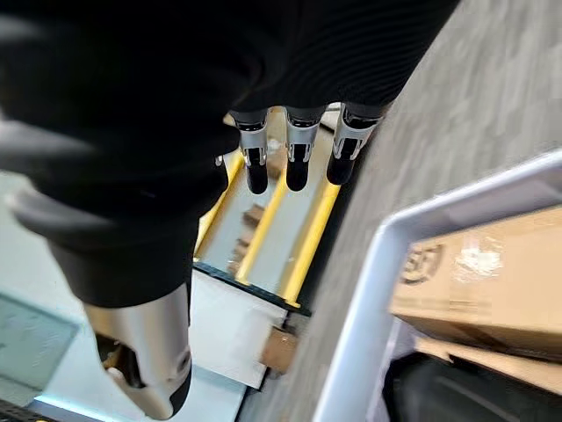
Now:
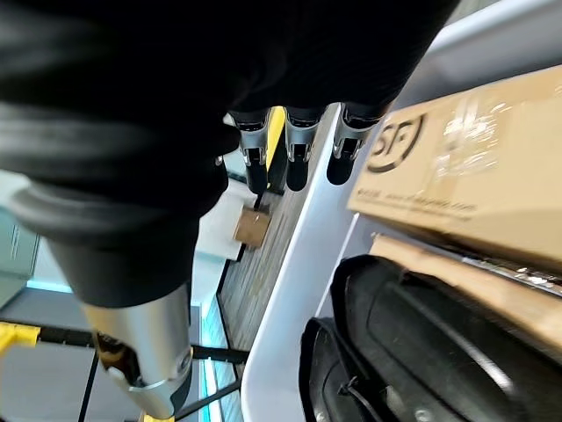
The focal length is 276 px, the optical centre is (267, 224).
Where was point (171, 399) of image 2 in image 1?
on the gripper
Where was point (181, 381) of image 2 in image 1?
on the gripper
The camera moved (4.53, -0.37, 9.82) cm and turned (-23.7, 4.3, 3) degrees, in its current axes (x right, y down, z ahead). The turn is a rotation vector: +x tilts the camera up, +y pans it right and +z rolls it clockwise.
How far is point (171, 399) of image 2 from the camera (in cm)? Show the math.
In image 1: it moves with the camera, so can't triangulate
Depth by eye: about 9.0 cm
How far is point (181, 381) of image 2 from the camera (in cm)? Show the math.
In image 1: it moves with the camera, so can't triangulate
Depth by eye: about 9.2 cm
